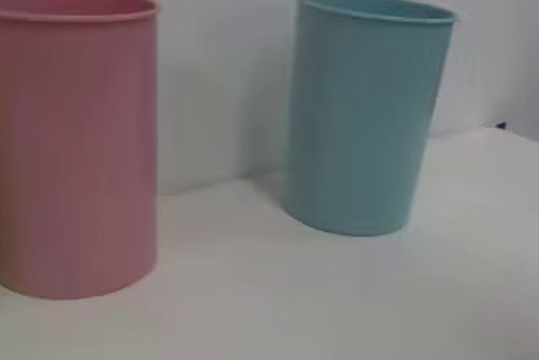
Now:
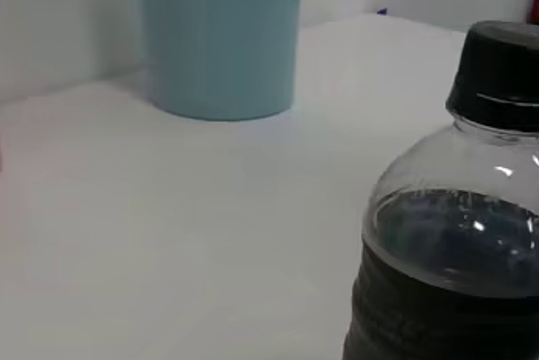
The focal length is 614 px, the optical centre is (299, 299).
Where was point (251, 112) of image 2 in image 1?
[371, 230]
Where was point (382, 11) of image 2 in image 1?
[502, 125]
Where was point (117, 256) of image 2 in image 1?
out of view
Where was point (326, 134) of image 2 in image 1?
[436, 259]
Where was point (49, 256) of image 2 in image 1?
[191, 353]
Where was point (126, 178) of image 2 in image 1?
[258, 284]
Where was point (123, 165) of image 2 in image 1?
[257, 271]
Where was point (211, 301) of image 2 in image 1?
out of view
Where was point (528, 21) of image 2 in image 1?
out of view
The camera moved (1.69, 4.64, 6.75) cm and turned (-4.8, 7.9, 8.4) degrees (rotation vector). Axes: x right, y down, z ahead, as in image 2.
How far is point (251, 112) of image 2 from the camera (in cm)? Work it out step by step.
In image 1: (371, 230)
Lens distortion: small
Without the rotation = (371, 230) rotated by (4.8, -7.9, -8.4) degrees = (272, 174)
Shift in y = 174 − 112 = 62 px
Pixels from centre = 174 − 299 = -125 px
Depth = (focal length × move down − pixels from centre × move ahead) / shift = (614 × 4.64 − (-125) × 6.75) / 62 = (2848.96 − (-843.75)) / 62 = 3692.71 / 62 = 59.6 cm
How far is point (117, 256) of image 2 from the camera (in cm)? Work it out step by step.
In image 1: out of view, so can't triangulate
Depth by eye ≈ 39.4 cm
